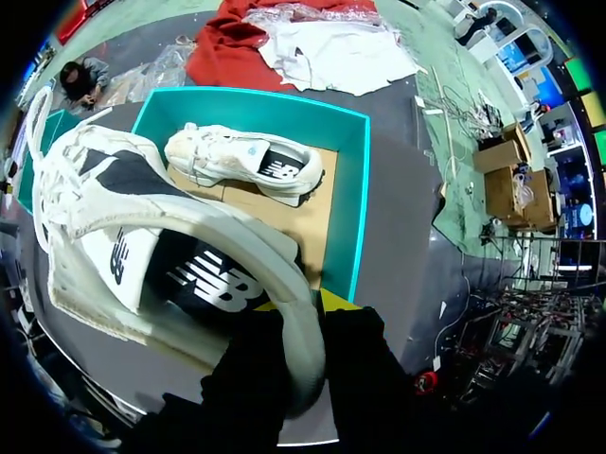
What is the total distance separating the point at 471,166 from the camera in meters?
1.537

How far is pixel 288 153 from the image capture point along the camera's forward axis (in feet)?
1.075

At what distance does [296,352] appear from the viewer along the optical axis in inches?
2.68

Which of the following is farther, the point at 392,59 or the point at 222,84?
the point at 392,59

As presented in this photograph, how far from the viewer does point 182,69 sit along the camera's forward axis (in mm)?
1065

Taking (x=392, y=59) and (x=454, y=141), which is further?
(x=454, y=141)

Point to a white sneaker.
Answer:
(162, 227)

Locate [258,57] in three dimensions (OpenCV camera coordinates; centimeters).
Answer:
(-35.3, -123.6, 114.0)

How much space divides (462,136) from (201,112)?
2.383 metres

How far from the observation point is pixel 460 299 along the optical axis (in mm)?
1407

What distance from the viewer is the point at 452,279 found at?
54.75 inches

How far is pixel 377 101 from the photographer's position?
134.3 cm

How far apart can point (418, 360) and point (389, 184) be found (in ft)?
6.097

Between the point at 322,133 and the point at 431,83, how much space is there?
7.440 ft

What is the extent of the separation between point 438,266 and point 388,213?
54.24 inches

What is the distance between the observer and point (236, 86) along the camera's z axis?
111.1cm

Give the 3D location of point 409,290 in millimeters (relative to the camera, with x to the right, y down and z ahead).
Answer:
(255, 177, 421)

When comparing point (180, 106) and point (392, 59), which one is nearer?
point (180, 106)
